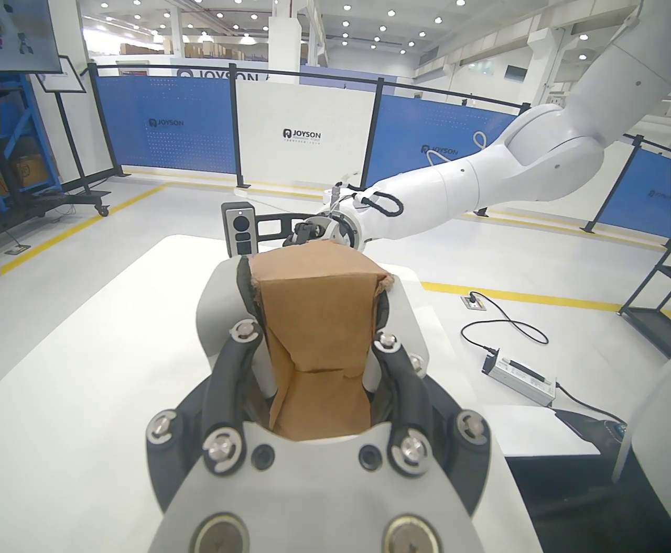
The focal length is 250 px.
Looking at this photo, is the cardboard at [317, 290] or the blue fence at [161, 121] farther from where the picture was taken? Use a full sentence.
Of the two, the cardboard at [317, 290] and the blue fence at [161, 121], the farther is the blue fence.
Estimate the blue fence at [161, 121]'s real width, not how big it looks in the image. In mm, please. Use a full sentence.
The blue fence at [161, 121] measures 906 millimeters across.
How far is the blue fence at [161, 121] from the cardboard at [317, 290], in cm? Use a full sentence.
In the real scene, the blue fence at [161, 121] and the cardboard at [317, 290] are separated by 344.5 centimeters, point to point.
